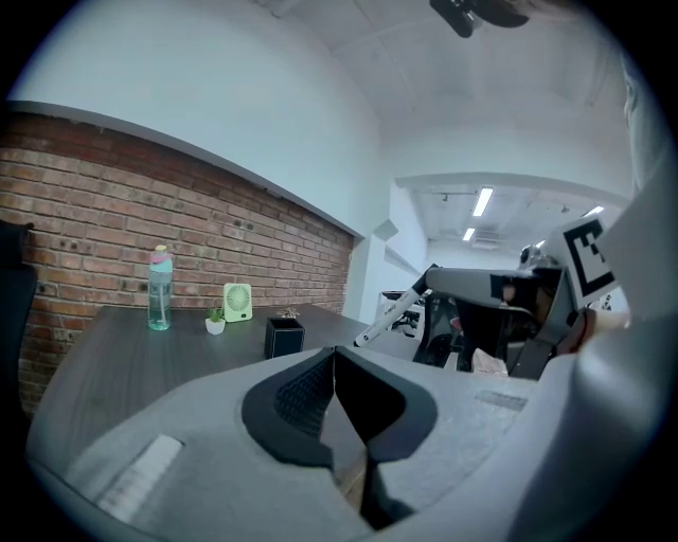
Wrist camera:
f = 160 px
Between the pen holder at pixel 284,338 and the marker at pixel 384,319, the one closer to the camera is the marker.
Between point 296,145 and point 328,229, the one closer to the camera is point 296,145.
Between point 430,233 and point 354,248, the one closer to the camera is point 354,248.
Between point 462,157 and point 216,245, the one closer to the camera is point 216,245.
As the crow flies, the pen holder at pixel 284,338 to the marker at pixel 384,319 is 31.6 cm.
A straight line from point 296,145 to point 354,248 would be 107.7 cm long.
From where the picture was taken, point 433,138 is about 131.3 cm away.
